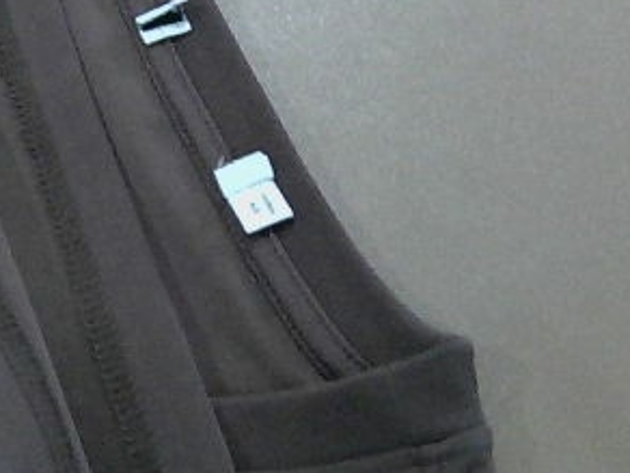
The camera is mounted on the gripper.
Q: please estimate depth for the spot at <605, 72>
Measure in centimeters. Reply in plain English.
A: Approximately 25.1cm.
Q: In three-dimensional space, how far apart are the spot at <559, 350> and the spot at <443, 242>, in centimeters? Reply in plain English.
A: Around 3.5cm, point to point.
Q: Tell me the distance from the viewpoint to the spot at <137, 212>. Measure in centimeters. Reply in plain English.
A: The camera is 23.9cm from the spot at <137, 212>.
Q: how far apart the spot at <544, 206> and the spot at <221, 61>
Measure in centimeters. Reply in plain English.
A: Best guess: 8.6cm.
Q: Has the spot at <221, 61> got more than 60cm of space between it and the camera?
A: no
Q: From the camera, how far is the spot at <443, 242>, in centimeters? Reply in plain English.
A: Close to 23.7cm.
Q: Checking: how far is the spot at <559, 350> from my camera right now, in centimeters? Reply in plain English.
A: Looks like 22.7cm.
